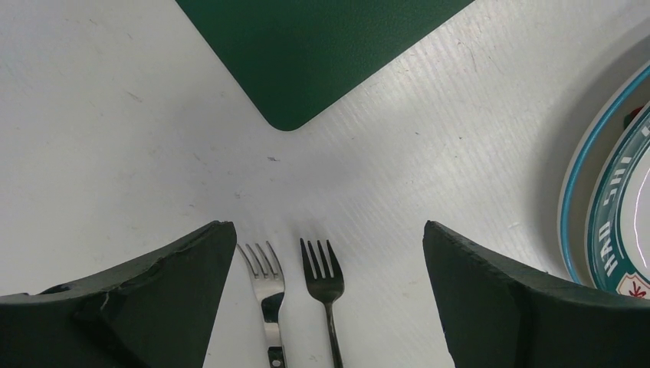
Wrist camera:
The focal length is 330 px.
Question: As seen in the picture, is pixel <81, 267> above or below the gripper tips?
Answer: Pixel <81, 267> appears below the gripper tips in the picture.

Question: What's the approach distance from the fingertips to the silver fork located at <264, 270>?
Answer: Depth-wise, along the approach, the silver fork located at <264, 270> lies in front of the fingers by 30 millimeters.

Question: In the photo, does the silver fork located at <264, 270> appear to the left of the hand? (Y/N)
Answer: Y

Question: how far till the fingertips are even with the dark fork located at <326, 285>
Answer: Looking down the gripper's axis, the fingertips are behind the dark fork located at <326, 285> by 22 millimeters.

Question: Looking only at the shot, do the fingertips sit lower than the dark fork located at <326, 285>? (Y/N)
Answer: N.

